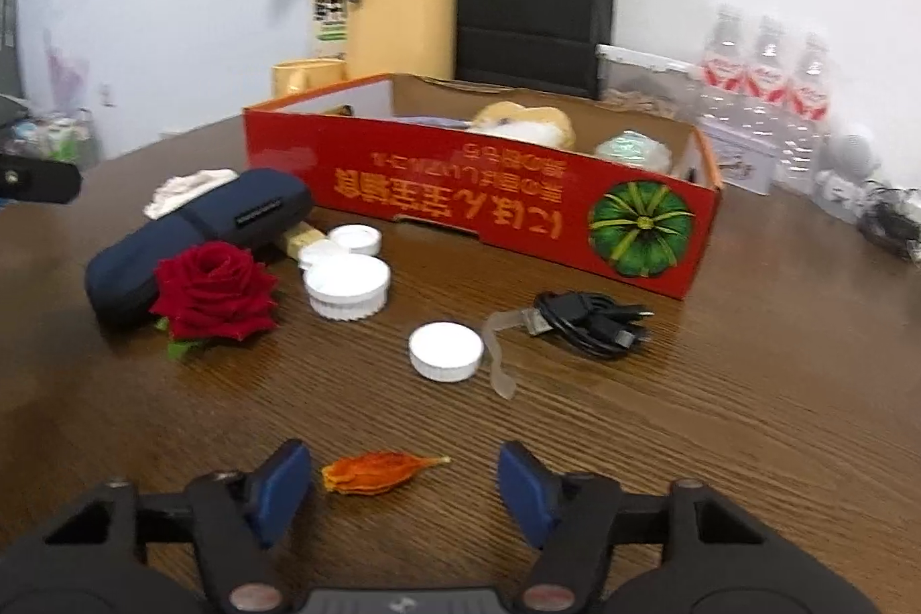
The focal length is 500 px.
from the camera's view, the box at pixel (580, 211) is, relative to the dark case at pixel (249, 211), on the right.
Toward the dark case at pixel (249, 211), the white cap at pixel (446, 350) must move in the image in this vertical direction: up.
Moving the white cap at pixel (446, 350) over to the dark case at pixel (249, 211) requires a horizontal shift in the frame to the left.
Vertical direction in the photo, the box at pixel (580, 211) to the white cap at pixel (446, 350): down.
